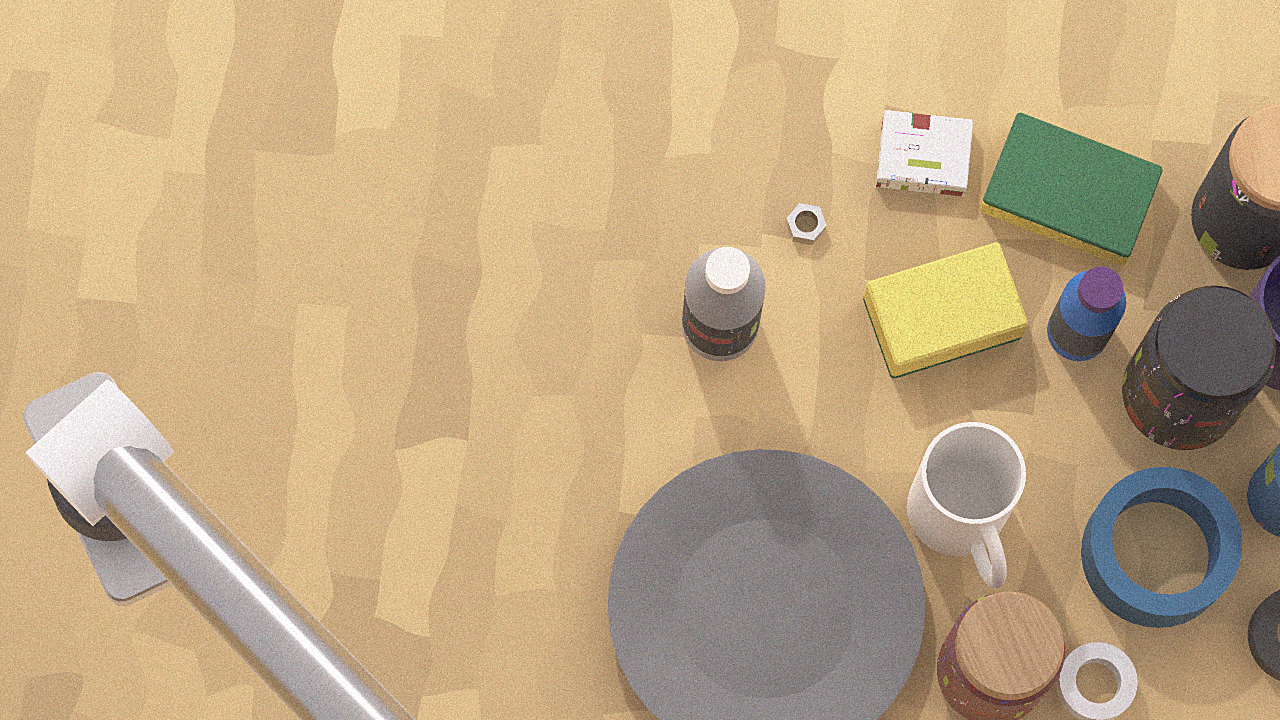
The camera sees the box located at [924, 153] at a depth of 2.43 m.
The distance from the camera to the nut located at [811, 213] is 2.43 m.
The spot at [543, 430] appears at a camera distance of 2.39 m.
